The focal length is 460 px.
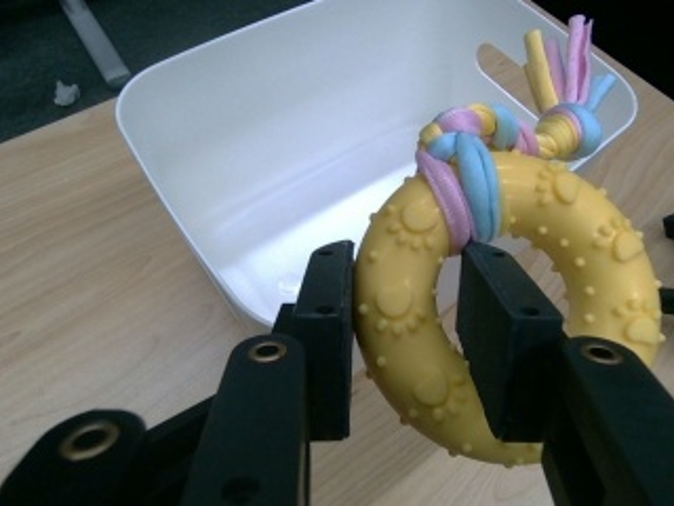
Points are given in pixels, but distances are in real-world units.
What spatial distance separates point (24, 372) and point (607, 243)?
35.6cm

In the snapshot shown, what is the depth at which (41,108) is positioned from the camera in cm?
126.8

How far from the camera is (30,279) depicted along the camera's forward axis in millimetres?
345

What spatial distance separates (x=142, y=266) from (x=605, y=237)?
0.34m

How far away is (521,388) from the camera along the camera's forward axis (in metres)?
0.07

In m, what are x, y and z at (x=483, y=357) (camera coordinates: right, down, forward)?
(0.026, 0.018, 0.079)

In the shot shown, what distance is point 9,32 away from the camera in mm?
1400

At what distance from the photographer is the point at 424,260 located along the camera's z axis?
0.273ft

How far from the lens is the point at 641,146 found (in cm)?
43.6

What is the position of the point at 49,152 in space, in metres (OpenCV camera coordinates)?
(-0.246, -0.086, 0.402)

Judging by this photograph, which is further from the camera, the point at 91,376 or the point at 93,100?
the point at 93,100

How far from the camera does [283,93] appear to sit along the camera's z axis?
0.32 m

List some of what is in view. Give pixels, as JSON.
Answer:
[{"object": "yellow ring", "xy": [401, 300]}]

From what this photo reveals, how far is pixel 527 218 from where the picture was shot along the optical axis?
8.6 centimetres

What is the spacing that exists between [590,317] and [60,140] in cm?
44.8

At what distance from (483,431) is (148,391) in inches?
11.06

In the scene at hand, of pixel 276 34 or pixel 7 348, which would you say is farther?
pixel 7 348

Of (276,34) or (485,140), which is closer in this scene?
(485,140)
